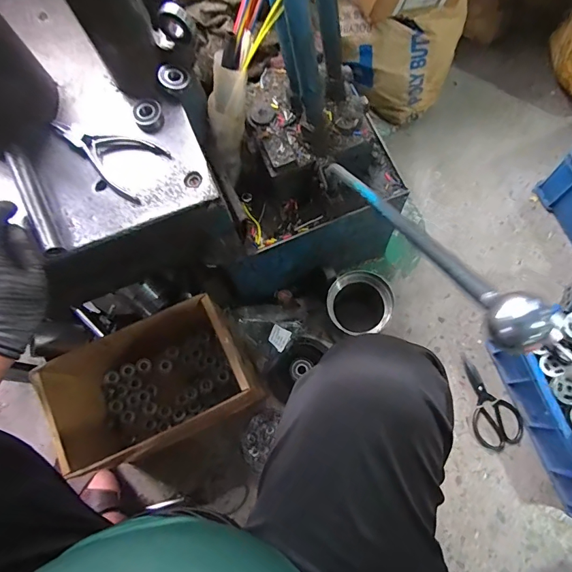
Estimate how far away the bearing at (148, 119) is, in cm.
46.5
